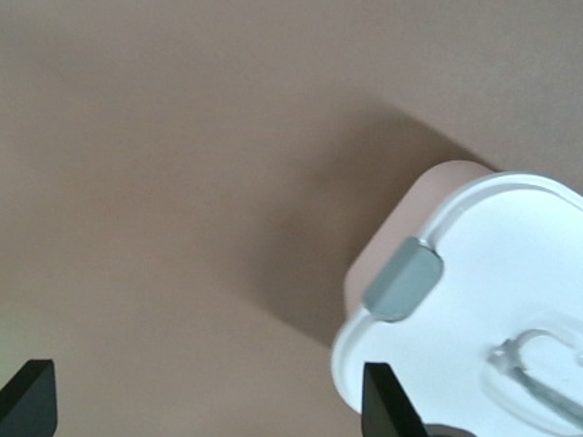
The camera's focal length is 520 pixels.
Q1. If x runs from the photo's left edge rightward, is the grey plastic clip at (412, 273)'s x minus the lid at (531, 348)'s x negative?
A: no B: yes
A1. B

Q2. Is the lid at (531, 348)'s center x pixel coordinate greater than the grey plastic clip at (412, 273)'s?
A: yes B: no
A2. A

